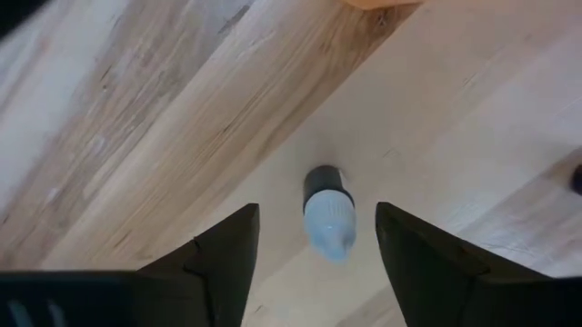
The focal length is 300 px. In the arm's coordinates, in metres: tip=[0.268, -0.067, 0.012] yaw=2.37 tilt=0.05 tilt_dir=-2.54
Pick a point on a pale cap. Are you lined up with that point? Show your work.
Pale cap: at (328, 216)
Spot straight below the gripper: (320, 217)
Gap right in the image ~ 0.002 m
Gap up in the image ~ 0.006 m
Image right, in the arm's axes = (cos(yaw), sin(yaw)) = (cos(2.37), sin(2.37)) = (-0.717, 0.697)
Image up, in the arm's axes = (-sin(yaw), cos(yaw)) = (-0.697, -0.717)
Move = gap right * image right + gap up * image up = 0.002 * (-0.717, 0.697) + 0.006 * (-0.697, -0.717) = (-0.006, -0.003) m
Goal = tip + move = (0.268, -0.067) + (-0.006, -0.003) = (0.262, -0.070) m
Length of the move = sqrt((-0.006)**2 + (-0.003)**2) = 0.007 m
Lined up (within 0.02 m)? 0.007 < 0.02, so yes
